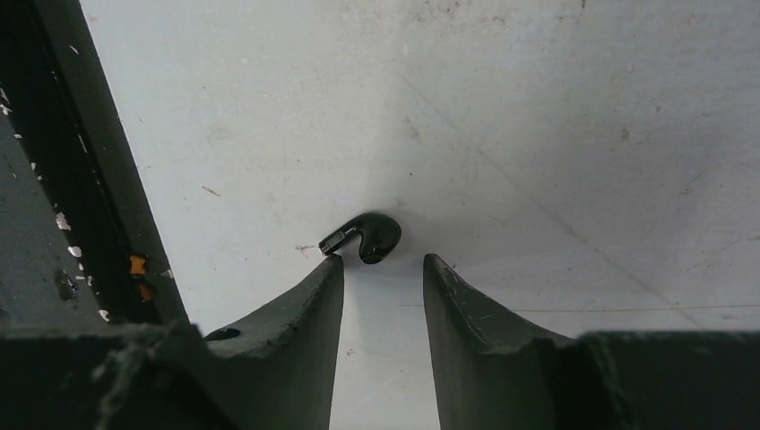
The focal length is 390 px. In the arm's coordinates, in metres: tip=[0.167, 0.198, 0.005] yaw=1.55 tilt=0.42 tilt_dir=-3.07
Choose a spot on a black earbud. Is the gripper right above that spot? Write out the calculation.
Black earbud: at (372, 236)
Going straight down, the gripper lands at: (381, 261)
Offset right in the image ≈ -0.003 m
Offset up in the image ≈ 0.012 m
Image right, in the arm's axes = (cos(yaw), sin(yaw)) = (cos(1.55), sin(1.55)) = (0.021, 1.000)
Image up, in the arm's axes = (-sin(yaw), cos(yaw)) = (-1.000, 0.021)
Move = offset right × image right + offset up × image up = -0.003 × (0.021, 1.000) + 0.012 × (-1.000, 0.021) = (-0.012, -0.003) m
New position = tip + move = (0.167, 0.198) + (-0.012, -0.003) = (0.155, 0.195) m
Distance to move = √((-0.012)² + (-0.003)²) = 0.012 m
Lined up (within 0.02 m)? 0.012 < 0.02, so yes
